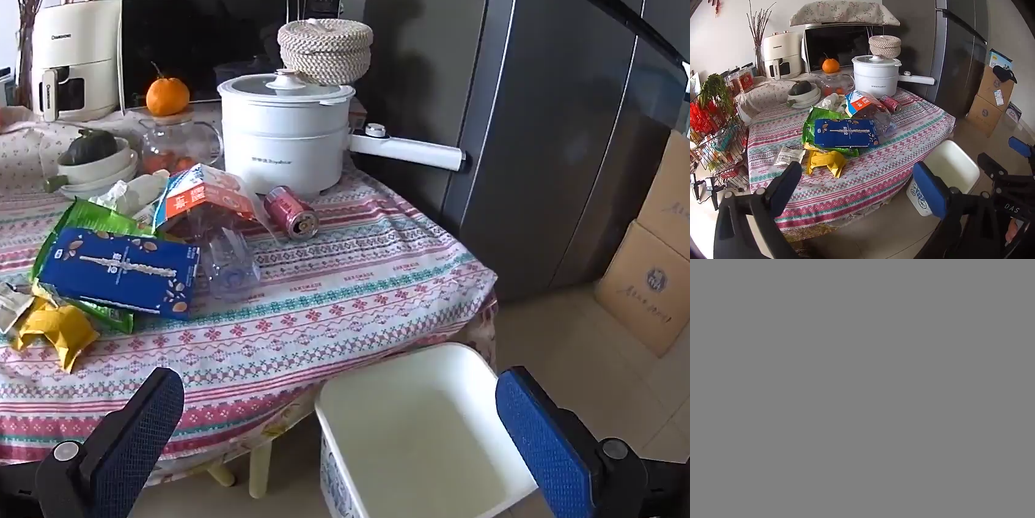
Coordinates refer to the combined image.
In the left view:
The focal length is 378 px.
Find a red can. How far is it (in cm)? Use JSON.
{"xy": [290, 213], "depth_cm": 50.0}
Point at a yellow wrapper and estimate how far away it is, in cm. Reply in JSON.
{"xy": [57, 328], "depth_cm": 28.7}
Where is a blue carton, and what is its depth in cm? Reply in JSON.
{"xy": [124, 270], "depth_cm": 35.8}
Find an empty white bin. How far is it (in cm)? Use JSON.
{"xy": [418, 445], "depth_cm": 49.4}
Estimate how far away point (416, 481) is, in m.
0.46
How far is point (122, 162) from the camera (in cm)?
57.0
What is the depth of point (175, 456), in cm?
28.6
